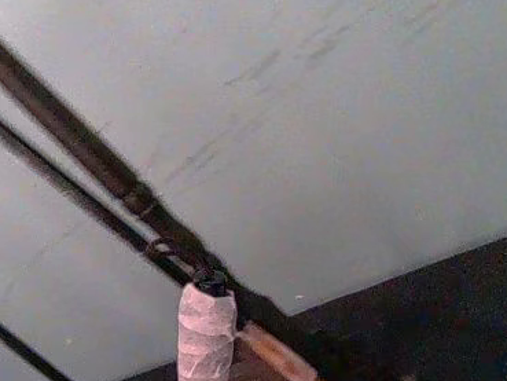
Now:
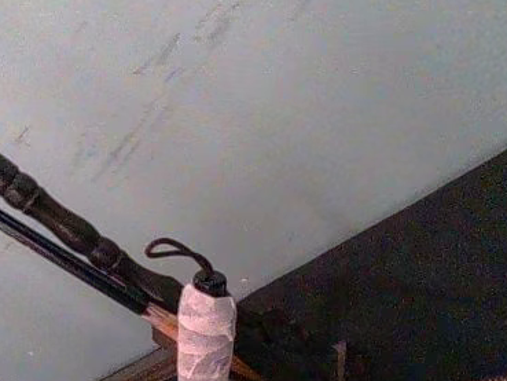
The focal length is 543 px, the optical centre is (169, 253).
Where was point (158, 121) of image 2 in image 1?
[242, 133]
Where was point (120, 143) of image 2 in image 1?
[199, 150]
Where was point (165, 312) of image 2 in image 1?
[261, 331]
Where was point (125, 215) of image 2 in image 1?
[191, 219]
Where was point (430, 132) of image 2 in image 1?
out of view
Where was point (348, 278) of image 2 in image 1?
[413, 310]
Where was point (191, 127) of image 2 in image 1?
[275, 142]
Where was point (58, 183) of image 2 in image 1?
hidden
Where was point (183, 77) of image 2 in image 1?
[276, 93]
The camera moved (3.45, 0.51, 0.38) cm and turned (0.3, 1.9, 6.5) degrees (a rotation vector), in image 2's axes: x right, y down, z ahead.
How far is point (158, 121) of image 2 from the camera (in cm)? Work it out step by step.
Same point in image 1: (242, 133)
Lens distortion: small
With the camera's turn undone = (242, 133) rotated by (-0.3, -1.9, -6.5) degrees = (210, 130)
Parallax in x = 210 - 158 = 52 px
Pixels from centre = 210 - 169 = 41 px
Depth = (focal length × move right - pixels from centre × move ahead) / parallax = (543 × 3.45 - 41 × 0.38) / 52 = (1873.35 - 15.58) / 52 = 1857.77 / 52 = 35.7 cm
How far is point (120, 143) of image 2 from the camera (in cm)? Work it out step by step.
Same point in image 1: (199, 150)
Lens distortion: small
With the camera's turn undone = (199, 150) rotated by (-0.3, -1.9, -6.5) degrees = (169, 151)
Parallax in x = 169 - 120 = 49 px
Pixels from centre = 169 - 169 = 0 px
Depth = (focal length × move right - pixels from centre × move ahead) / parallax = (543 × 3.45 - 0 × 0.38) / 49 = (1873.35 - 0) / 49 = 1873.35 / 49 = 38.2 cm
